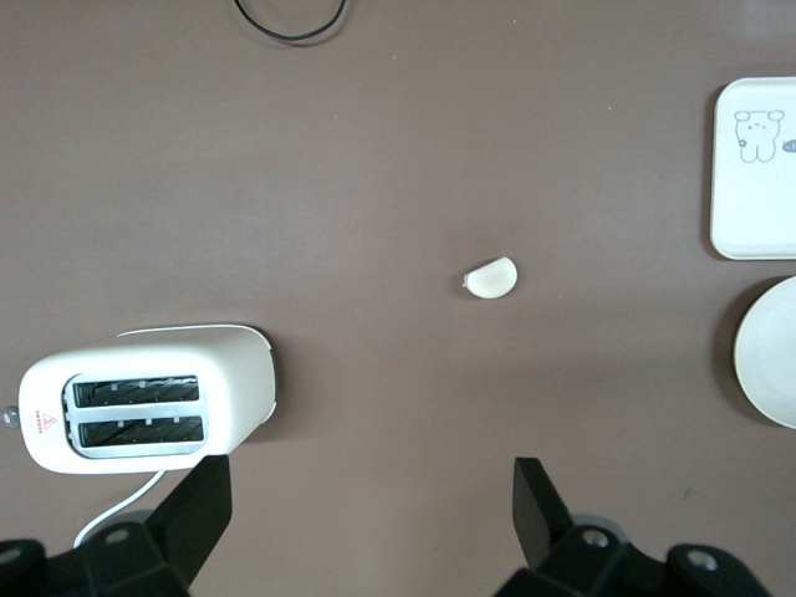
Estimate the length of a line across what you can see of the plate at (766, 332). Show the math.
Real size ≈ 15.5 cm
Opposite edges: (765, 294), (765, 414)
Size in the image = 414 - 294 = 120 px
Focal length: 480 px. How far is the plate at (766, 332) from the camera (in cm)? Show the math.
Distance from the camera = focal length × real size / size in the image = 480 × 15.5 / 120 = 62.0 cm
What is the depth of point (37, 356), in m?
0.645
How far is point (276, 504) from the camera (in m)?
0.656
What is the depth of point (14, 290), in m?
0.638
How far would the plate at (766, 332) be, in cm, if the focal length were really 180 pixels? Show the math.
Distance from the camera = focal length × real size / size in the image = 180 × 15.5 / 120 = 23.2 cm
